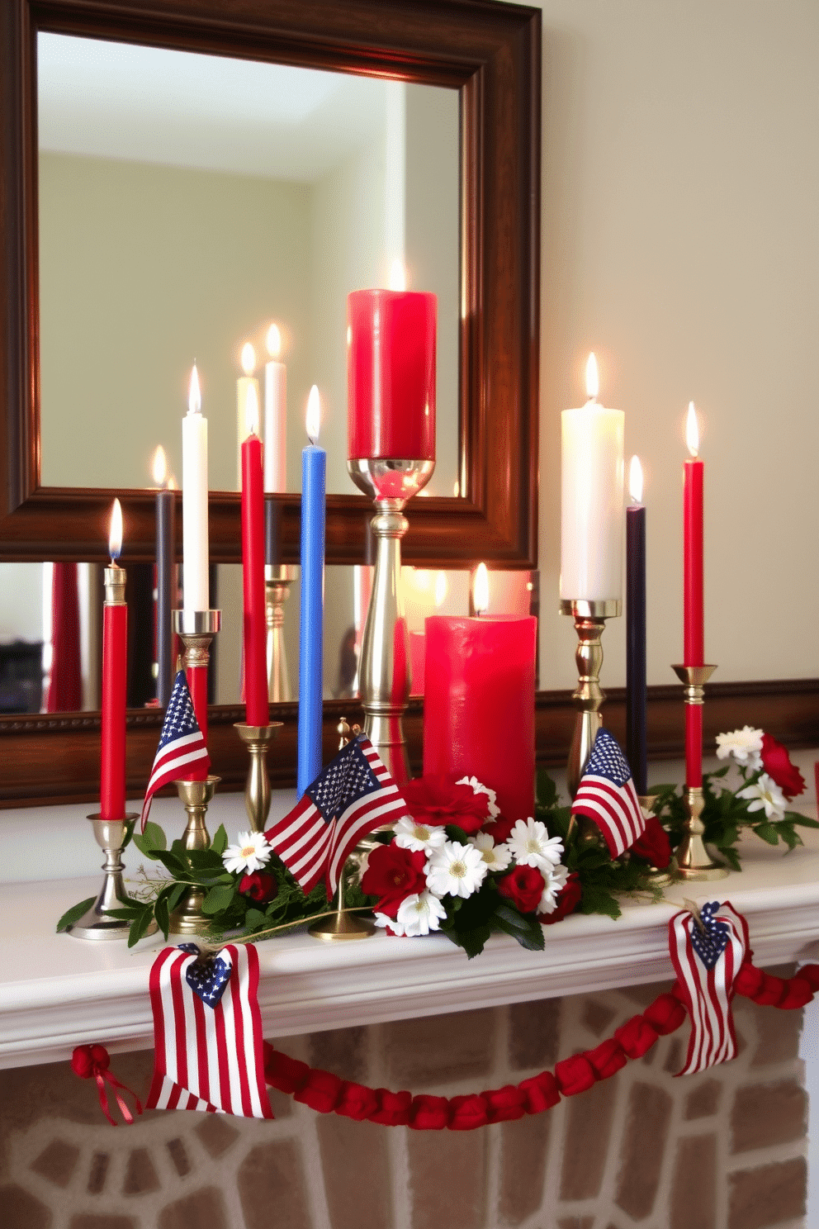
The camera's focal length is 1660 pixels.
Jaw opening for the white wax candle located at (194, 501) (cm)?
Somewhere near 1.9cm.
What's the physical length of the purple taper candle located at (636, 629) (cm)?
28.9cm.
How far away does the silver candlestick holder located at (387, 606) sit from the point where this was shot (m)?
Close to 1.390m.
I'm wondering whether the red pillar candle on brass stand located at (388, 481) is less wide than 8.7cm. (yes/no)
Yes
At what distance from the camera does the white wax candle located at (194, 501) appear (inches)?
51.1in.
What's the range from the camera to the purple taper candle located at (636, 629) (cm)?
I'd say 141.1cm.
